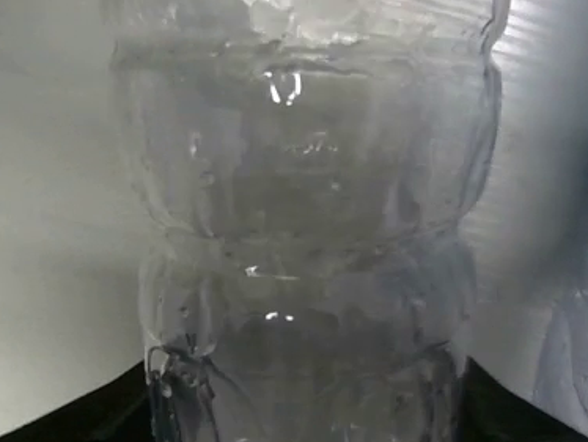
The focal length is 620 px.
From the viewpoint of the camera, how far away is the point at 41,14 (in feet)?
0.457

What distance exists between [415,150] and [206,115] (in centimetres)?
4.5

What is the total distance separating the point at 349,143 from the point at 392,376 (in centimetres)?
5.0

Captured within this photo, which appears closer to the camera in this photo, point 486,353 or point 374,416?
point 374,416

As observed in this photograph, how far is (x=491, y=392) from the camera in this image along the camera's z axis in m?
0.100

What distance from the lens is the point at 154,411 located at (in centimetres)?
10.5

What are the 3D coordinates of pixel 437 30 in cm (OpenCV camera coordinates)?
(3.0, -3.9, 12.9)

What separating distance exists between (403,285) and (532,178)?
3.7cm

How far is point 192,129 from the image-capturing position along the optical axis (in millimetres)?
135

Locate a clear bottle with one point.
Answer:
(304,214)

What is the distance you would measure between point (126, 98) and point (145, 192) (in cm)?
2.1

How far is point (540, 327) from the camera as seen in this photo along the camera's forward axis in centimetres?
14.1

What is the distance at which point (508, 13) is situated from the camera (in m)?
0.128

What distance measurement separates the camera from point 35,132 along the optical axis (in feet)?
0.476

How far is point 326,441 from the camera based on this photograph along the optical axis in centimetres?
12.2

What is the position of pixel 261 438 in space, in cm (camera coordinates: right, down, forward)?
(-0.7, 4.4, 12.3)
